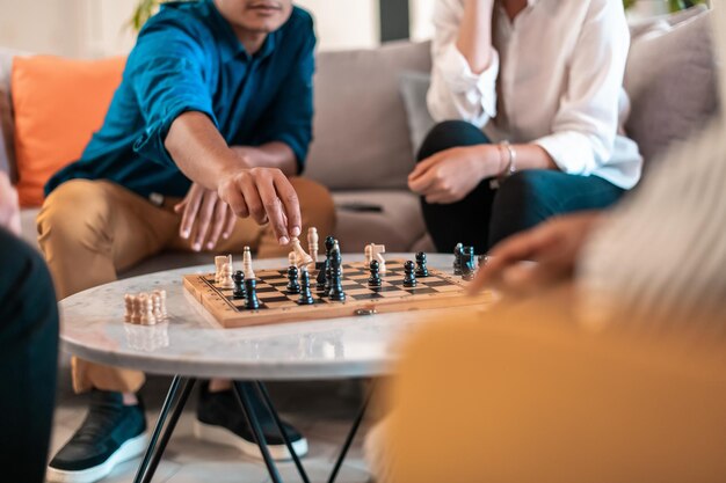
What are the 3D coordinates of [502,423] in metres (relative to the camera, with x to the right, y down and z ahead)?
(0.08, 0.11, 0.50)

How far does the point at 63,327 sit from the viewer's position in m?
1.16

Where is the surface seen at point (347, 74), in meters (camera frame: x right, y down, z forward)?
(-0.06, -0.60, 2.94)

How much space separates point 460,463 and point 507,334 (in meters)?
0.09

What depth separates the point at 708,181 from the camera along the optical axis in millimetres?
522

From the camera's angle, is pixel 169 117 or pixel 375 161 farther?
pixel 375 161

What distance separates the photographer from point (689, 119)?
2.24 meters

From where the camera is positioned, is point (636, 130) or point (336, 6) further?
point (336, 6)

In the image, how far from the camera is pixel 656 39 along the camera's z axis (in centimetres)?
234

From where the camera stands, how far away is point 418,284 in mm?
1394

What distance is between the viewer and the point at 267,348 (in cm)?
103

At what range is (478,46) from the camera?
2.13 metres

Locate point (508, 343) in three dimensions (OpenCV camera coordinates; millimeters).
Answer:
(87, 61, 493)

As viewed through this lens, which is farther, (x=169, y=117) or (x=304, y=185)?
(x=304, y=185)

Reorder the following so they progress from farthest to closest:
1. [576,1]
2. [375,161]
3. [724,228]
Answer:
1. [375,161]
2. [576,1]
3. [724,228]

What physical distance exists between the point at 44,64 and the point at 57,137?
0.27m

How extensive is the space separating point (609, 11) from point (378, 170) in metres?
1.02

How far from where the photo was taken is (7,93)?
8.87 ft

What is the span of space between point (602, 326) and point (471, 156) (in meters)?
1.42

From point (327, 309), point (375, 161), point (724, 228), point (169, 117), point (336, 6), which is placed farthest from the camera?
point (336, 6)

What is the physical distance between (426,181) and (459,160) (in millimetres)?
90

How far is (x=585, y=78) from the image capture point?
2074mm

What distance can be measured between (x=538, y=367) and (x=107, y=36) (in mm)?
5153
